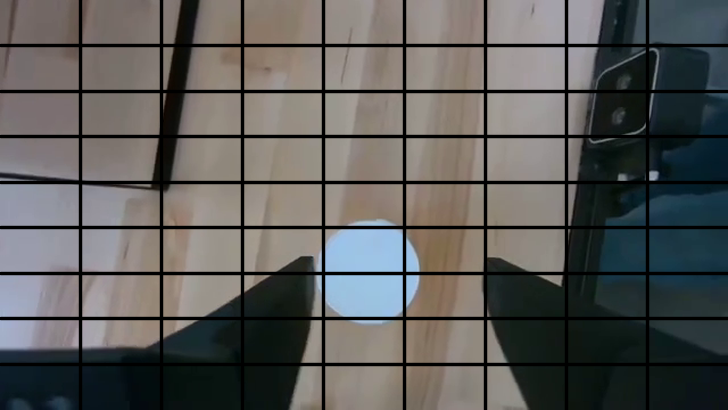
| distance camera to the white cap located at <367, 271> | 16.2 cm |
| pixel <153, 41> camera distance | 22.6 cm |
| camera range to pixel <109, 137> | 22.6 cm |
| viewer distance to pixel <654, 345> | 5.8 cm |
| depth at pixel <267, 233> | 22.7 cm |
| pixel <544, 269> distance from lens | 22.7 cm |
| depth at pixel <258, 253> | 22.7 cm |
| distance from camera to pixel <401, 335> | 22.7 cm |
